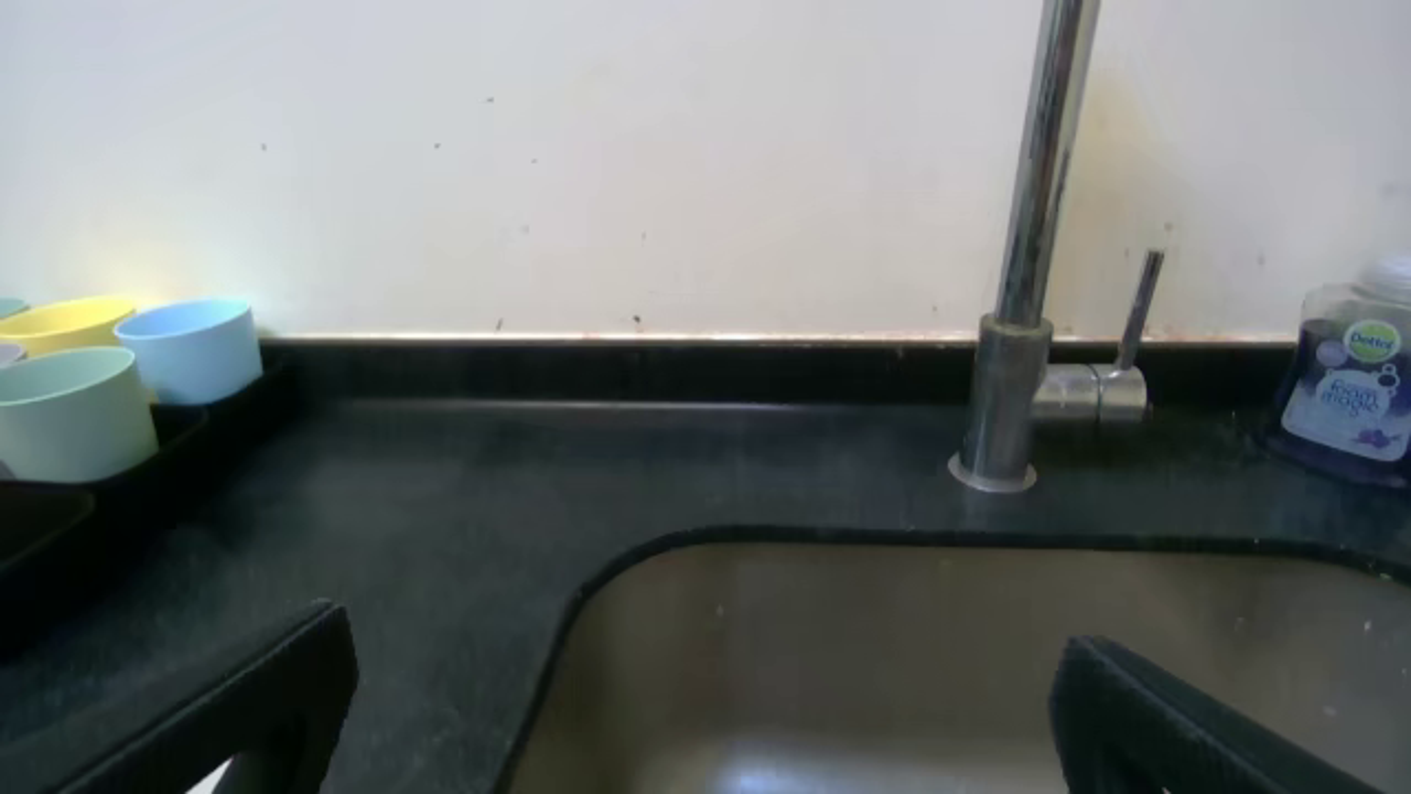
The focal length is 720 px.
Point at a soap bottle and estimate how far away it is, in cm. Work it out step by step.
Location: (1348, 387)
Edges: (1341, 285), (1341, 475)
Size in pixels = 475 - 285 = 190 px
Actual size ≈ 11.0 cm
Distance from the camera = focal length * actual size / size in pixels = 720 * 11.0 / 190 = 41.7 cm
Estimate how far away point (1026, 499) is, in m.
0.392
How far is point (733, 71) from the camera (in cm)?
42.7
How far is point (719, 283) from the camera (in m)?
0.483
